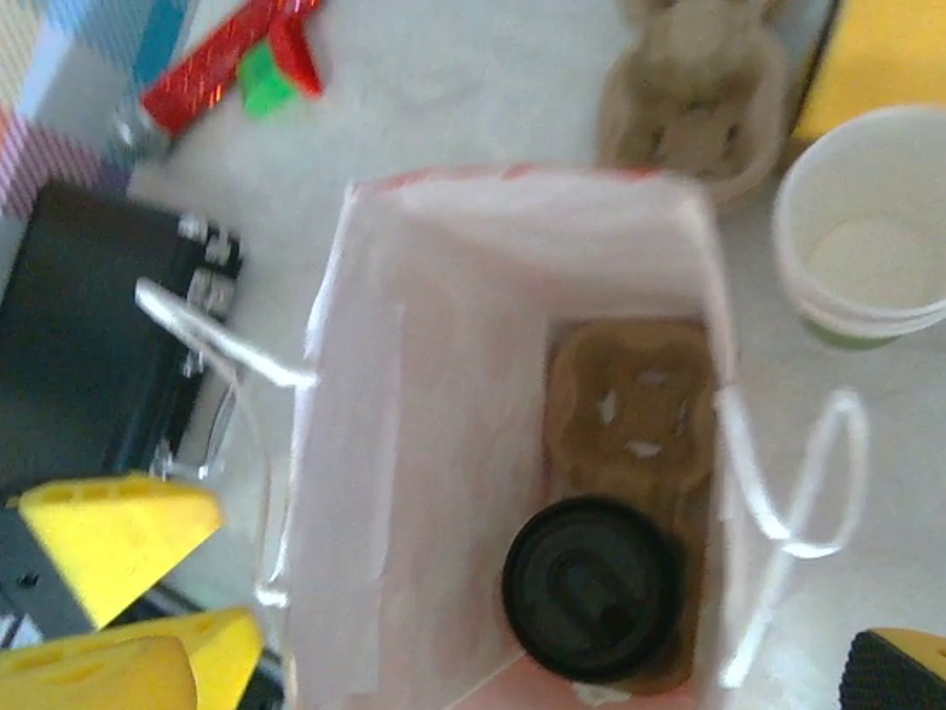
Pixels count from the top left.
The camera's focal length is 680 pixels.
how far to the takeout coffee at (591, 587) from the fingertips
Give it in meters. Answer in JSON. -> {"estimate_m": 0.237}
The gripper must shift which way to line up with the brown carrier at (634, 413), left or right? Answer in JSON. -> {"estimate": "right"}
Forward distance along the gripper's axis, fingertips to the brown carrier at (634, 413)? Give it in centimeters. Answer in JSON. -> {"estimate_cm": 32.9}
